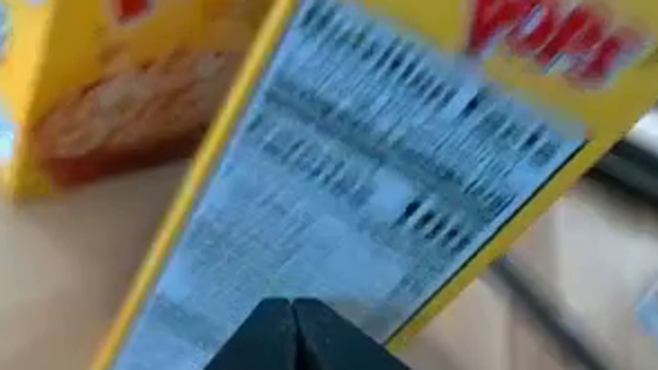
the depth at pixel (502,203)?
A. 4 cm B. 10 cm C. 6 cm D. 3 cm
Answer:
B.
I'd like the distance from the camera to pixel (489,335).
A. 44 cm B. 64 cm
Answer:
A.
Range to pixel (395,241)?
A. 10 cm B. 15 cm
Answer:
A.
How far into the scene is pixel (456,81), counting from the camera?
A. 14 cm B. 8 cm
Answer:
B.
